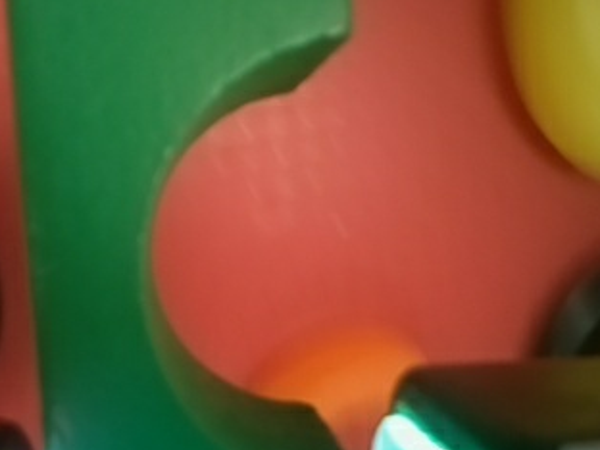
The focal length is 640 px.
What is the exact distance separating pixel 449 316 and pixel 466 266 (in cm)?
1.6

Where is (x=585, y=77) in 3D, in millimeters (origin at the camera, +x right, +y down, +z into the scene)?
(75, -39, 174)

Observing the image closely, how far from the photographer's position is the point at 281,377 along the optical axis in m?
0.176

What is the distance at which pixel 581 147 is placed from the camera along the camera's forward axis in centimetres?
18.6

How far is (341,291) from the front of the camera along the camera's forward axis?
0.607 feet

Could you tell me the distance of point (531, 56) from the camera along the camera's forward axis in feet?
0.568

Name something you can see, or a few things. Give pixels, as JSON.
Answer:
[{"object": "green notched block", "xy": [120, 289]}]

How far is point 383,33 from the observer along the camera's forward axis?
0.175m

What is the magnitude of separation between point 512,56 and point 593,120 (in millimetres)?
28

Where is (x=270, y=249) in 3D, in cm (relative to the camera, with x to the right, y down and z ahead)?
(-0.8, 0.7, 17.6)

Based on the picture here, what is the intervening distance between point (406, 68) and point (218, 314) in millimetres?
85

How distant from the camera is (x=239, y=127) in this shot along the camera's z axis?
16.7 centimetres

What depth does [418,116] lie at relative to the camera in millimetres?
183

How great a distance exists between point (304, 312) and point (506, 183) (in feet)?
0.234

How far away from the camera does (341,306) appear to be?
18.5cm
